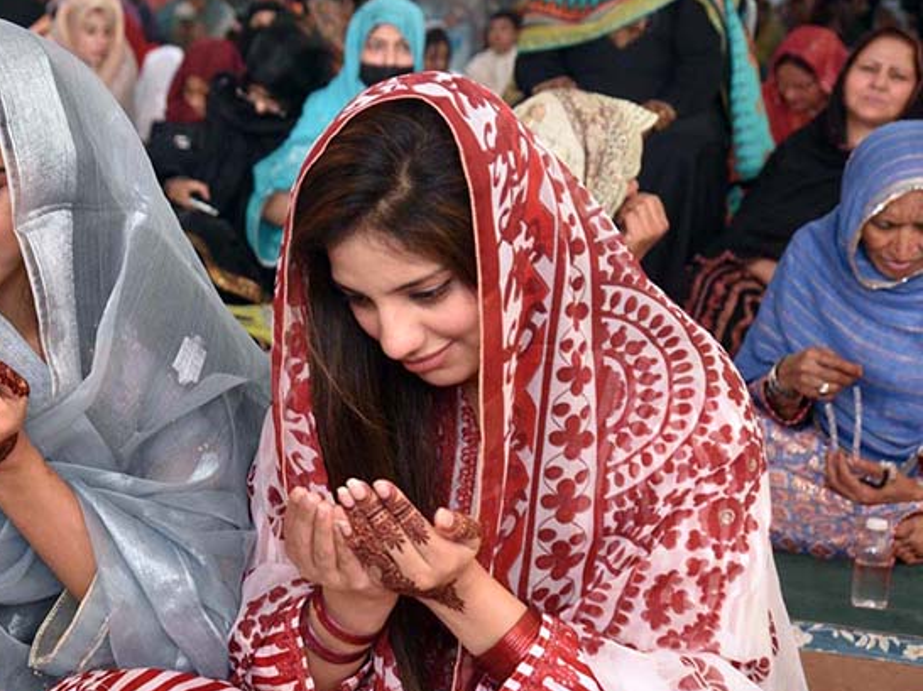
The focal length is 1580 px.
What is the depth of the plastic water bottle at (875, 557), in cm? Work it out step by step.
Edge pixels: (876, 515), (869, 609)
Actual span ≈ 18.8 cm
Span in pixels = √((876 - 869)² + (609 - 515)²) = 94 px
Distance from the camera = focal length · actual span / span in pixels = 1580 · 18.8 / 94 = 316.0 cm
